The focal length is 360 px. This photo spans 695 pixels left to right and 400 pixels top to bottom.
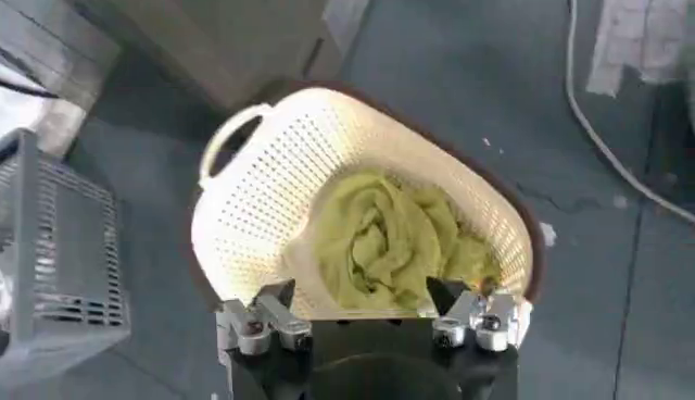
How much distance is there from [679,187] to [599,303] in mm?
199

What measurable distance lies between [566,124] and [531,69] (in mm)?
118

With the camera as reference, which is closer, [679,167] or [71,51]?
[679,167]

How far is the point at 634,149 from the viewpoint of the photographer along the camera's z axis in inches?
20.72

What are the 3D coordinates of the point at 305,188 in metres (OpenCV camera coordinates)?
(-0.072, -0.027, 0.602)

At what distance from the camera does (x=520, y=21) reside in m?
0.640

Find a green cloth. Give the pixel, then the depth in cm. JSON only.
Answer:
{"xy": [380, 239], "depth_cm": 55.5}

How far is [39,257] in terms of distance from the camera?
0.573 meters

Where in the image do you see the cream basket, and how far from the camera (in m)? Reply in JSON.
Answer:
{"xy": [272, 152], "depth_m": 0.538}

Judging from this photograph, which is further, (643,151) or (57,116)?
(57,116)

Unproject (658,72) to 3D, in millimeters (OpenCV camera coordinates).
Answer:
(476, -203, 547)

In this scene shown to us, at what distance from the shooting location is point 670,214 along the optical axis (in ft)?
1.620

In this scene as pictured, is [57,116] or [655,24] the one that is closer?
[655,24]

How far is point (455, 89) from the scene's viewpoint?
647 mm

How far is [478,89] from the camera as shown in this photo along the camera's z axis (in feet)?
2.066

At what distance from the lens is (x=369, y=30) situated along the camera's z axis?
75.1 cm

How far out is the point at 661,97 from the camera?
53.6 cm

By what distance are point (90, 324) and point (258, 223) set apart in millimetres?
343

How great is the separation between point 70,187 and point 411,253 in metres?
0.633
